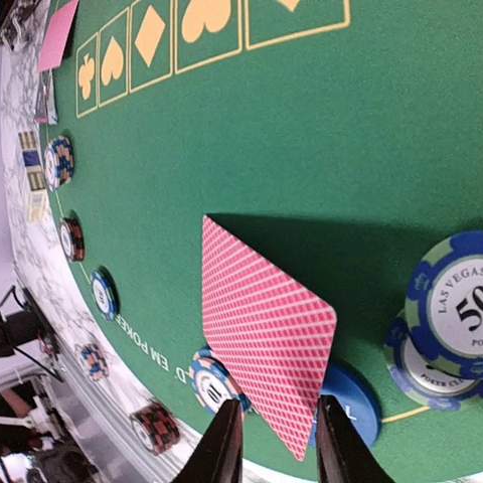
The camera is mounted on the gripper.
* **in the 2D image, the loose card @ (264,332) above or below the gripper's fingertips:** above
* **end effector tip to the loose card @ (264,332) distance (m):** 0.029
